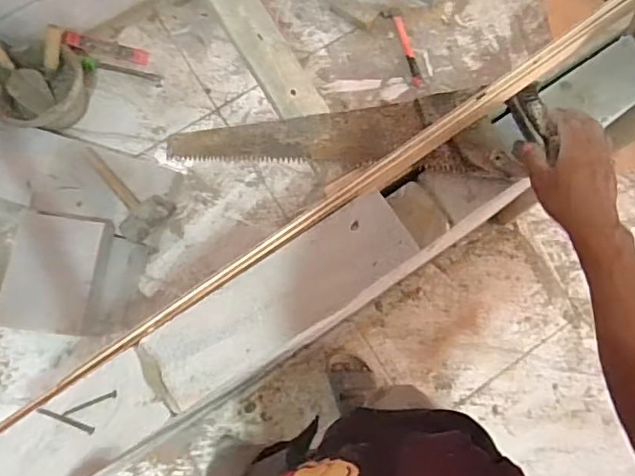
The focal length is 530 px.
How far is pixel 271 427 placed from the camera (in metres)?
1.324

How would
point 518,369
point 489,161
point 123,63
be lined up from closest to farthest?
1. point 489,161
2. point 518,369
3. point 123,63

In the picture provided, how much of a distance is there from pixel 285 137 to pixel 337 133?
2.46 inches

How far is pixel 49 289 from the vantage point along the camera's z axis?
1.251m

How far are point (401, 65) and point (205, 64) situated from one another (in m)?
0.546

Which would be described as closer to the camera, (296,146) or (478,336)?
(296,146)

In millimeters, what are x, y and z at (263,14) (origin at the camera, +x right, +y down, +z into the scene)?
(-69, -285, 656)

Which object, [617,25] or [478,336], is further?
[478,336]

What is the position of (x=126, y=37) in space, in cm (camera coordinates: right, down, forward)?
(-53.7, -56.4, 145.8)

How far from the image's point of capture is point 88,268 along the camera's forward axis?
1239 millimetres

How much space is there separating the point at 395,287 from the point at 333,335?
7.67 inches

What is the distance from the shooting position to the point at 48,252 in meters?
1.249

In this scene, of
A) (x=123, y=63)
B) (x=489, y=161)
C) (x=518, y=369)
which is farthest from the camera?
(x=123, y=63)

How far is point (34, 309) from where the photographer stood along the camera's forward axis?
4.130 ft

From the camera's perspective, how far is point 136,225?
125.1 centimetres

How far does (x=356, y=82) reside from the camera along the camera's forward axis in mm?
1442

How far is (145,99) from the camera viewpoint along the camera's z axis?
1438mm

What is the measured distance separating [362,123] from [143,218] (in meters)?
0.777

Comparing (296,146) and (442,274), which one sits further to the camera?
(442,274)

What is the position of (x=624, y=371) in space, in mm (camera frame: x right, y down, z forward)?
(253, 109, 448)

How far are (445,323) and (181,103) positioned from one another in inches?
35.75

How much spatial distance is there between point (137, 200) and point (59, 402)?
0.888 m

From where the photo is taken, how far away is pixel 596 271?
0.473 m
